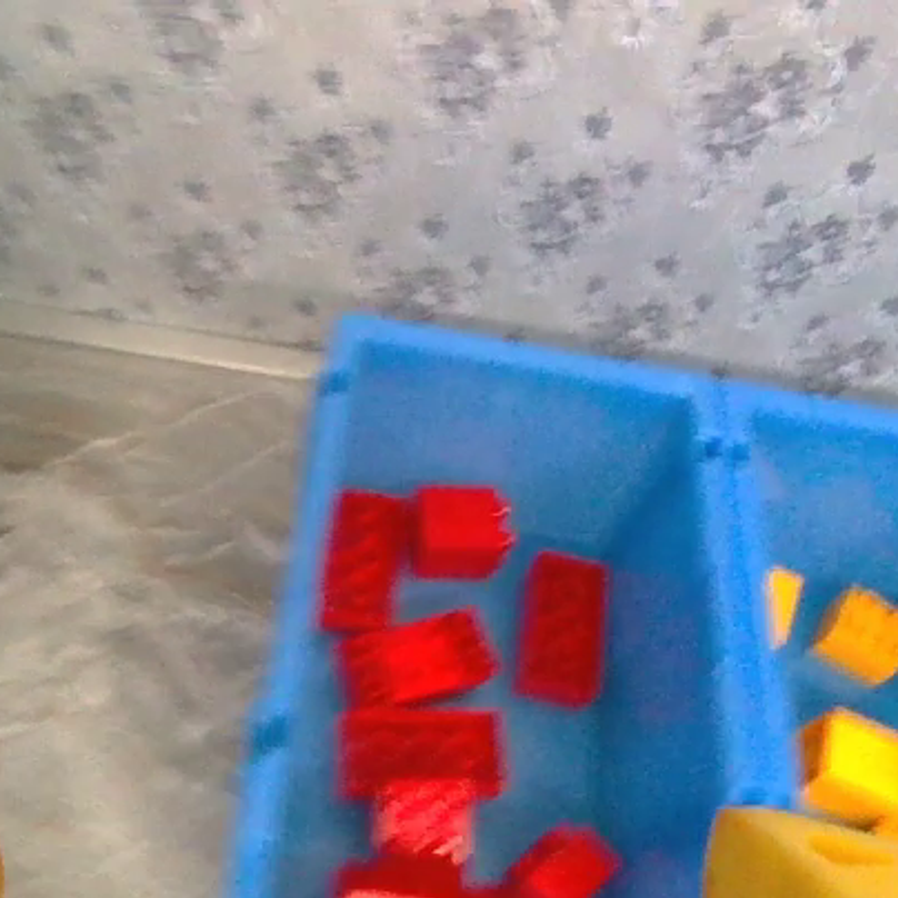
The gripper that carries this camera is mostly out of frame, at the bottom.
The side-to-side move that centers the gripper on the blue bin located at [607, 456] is 4.4 inches to the right.
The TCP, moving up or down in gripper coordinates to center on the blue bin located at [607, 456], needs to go 2.3 inches down.
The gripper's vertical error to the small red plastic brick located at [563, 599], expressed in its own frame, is 4.8 inches down.
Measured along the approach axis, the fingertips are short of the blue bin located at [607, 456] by 11.0 inches.
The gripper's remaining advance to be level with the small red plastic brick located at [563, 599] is 10.7 inches.
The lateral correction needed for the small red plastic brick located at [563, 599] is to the right.
